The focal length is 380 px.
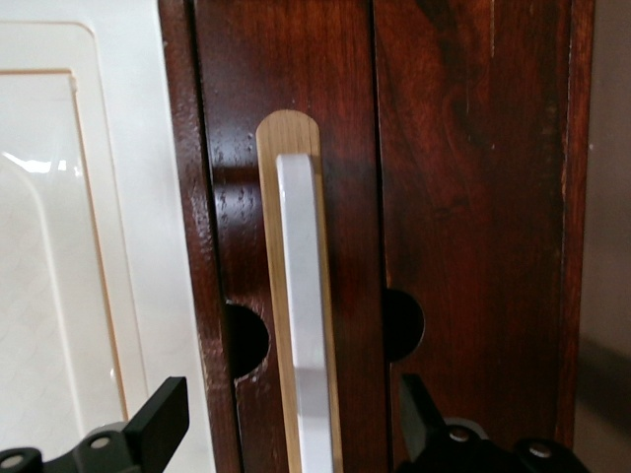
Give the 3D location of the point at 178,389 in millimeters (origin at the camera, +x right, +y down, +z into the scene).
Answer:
(-52, 55, 141)

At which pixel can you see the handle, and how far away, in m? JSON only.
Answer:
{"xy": [305, 325], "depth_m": 0.161}

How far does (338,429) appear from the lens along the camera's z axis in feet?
0.60

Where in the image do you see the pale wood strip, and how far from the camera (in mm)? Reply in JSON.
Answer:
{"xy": [286, 134], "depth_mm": 173}

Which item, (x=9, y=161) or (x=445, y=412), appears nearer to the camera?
(x=9, y=161)

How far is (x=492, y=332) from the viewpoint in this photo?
203mm

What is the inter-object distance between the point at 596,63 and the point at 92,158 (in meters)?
0.24

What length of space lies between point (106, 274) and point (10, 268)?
1.71 inches

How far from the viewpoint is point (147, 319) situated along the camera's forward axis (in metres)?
0.19

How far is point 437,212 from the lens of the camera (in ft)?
0.62

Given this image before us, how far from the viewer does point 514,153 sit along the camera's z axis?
18.7 cm

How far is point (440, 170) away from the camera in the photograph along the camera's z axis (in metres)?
0.19

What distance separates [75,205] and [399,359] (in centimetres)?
17.5

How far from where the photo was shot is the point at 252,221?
18.3cm

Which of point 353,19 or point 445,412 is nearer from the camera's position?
point 353,19

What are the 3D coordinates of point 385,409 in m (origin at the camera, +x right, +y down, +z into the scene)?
(0.036, 0.090, 0.204)

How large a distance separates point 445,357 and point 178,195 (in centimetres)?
15.8

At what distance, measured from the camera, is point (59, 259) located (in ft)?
0.58
